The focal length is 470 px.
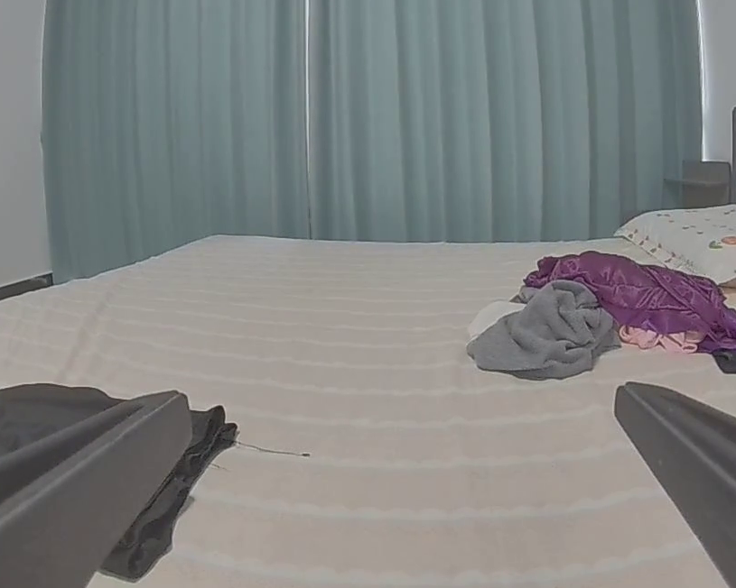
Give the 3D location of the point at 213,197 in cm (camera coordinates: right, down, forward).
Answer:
(-72.7, -42.5, 211.0)

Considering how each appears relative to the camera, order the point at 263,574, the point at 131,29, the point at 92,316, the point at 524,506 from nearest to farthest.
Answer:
the point at 263,574 → the point at 524,506 → the point at 92,316 → the point at 131,29

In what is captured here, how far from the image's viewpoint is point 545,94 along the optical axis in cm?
167.1

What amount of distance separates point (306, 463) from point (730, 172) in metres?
1.728

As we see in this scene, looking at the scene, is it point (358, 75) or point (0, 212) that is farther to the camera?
point (0, 212)

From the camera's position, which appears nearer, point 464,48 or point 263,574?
point 263,574

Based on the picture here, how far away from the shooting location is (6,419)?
49.0 cm

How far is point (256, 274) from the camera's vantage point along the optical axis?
4.197ft

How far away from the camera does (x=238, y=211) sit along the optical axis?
209.7 cm

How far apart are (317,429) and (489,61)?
1.632 metres

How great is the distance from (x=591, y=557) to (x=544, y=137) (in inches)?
66.63

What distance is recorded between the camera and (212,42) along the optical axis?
1891 mm

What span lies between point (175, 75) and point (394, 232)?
1291 mm

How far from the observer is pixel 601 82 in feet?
5.288

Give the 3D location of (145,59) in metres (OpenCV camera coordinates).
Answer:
(-1.132, -1.105, 1.996)

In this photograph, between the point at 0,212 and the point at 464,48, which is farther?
the point at 0,212

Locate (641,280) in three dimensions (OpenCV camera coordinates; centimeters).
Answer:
(46.7, -0.3, 73.8)

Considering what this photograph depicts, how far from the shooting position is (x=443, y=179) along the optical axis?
6.101 ft

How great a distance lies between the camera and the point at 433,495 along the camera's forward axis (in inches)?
18.05

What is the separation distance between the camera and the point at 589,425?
0.535 metres

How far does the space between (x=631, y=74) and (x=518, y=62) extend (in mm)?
481

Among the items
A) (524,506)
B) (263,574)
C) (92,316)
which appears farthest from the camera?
(92,316)

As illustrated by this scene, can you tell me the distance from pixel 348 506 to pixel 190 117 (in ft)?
6.705
